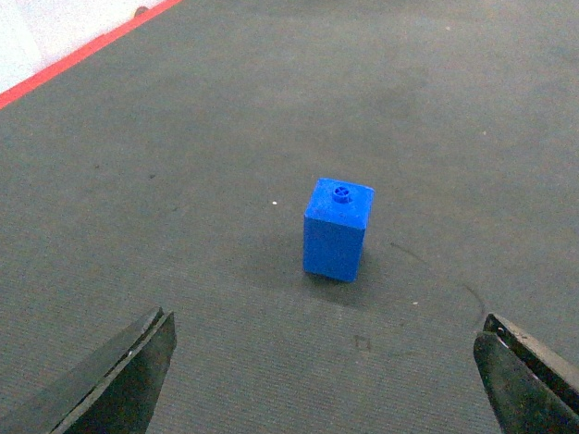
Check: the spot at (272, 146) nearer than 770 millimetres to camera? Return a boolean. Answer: True
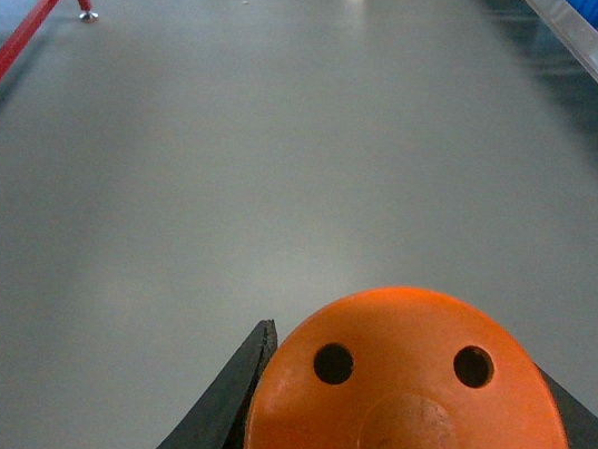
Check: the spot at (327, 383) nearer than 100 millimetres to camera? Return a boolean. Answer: True
